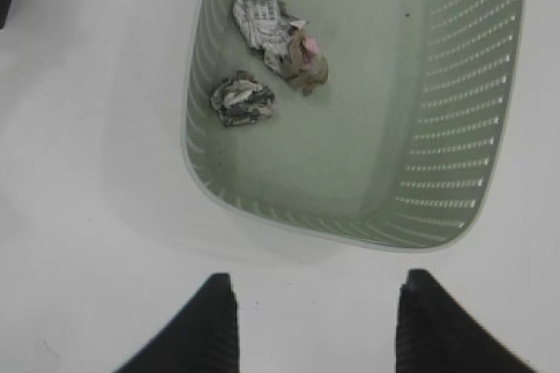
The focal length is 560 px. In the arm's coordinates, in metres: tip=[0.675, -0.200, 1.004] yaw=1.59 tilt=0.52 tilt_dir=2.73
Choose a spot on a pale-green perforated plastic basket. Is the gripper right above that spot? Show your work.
Pale-green perforated plastic basket: at (463, 109)
Where the gripper would land: (220, 226)
Offset right in the picture ~ 0.132 m
Offset up in the picture ~ 0.067 m
Picture right, in the arm's axes = (cos(yaw), sin(yaw)) = (cos(1.59), sin(1.59)) = (-0.019, 1.000)
Picture up, in the arm's axes = (-sin(yaw), cos(yaw)) = (-1.000, -0.019)
Move = offset right * picture right + offset up * picture up = 0.132 * (-0.019, 1.000) + 0.067 * (-1.000, -0.019) = (-0.070, 0.131) m
New position = tip + move = (0.675, -0.200) + (-0.070, 0.131) = (0.605, -0.069) m
Distance to move = sqrt((-0.070)**2 + 0.131**2) = 0.149 m
Lined up (within 0.02 m)? 0.149 >= 0.02, so no
